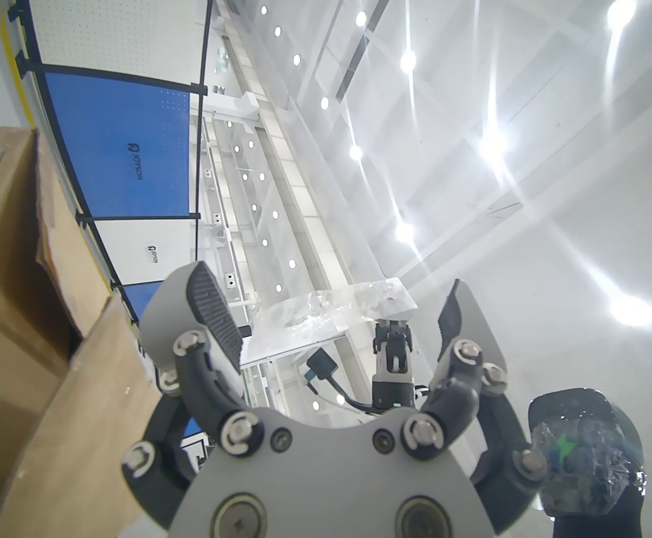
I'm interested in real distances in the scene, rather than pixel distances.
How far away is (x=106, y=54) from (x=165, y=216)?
1576 mm

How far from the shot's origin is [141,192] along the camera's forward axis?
2.351 m

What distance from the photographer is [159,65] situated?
5.215 feet

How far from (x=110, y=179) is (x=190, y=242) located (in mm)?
1191

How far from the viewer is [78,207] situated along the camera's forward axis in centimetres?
219.1

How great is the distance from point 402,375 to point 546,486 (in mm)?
330

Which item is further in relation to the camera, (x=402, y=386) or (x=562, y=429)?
(x=562, y=429)

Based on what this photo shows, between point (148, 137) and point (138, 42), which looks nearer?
point (138, 42)

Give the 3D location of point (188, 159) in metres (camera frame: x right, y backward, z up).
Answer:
(-1.378, -2.260, 1.038)

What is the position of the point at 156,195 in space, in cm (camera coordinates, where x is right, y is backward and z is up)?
(-182.9, -243.8, 75.6)

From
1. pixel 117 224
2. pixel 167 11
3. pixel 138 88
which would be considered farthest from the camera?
pixel 117 224

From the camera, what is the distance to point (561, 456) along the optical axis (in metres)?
0.348

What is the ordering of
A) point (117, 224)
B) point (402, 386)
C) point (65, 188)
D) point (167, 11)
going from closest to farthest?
point (402, 386) < point (167, 11) < point (65, 188) < point (117, 224)

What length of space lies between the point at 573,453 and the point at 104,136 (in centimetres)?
296.6

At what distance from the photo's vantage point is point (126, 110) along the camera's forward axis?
172.6cm

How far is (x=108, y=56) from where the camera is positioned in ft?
4.670

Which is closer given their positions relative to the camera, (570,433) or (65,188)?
(570,433)

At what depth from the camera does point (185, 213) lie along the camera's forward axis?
109.21 inches

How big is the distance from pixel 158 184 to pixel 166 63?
1.112 m

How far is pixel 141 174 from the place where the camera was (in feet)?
7.194

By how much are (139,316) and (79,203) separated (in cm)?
272.5

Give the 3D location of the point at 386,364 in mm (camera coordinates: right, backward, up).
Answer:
(71, -319, -126)

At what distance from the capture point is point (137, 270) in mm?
3258
